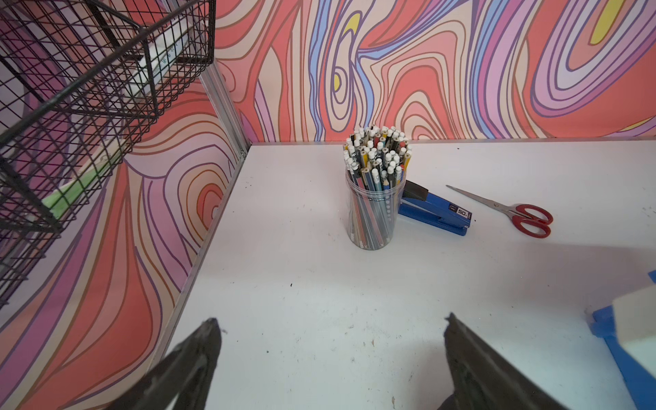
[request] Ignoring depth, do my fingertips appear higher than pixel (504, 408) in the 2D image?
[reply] Yes.
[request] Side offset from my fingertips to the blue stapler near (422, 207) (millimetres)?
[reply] 166 mm right.
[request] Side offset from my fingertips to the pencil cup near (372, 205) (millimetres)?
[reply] 60 mm right.
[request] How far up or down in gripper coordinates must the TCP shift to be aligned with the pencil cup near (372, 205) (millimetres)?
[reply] 61 mm down.
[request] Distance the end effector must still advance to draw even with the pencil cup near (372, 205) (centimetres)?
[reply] About 22.0 cm.
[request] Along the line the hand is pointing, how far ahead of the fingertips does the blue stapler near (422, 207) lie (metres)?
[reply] About 0.298 m.
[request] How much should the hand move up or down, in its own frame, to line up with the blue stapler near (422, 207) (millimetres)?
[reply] 105 mm down.
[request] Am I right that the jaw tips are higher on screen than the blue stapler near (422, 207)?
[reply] No.
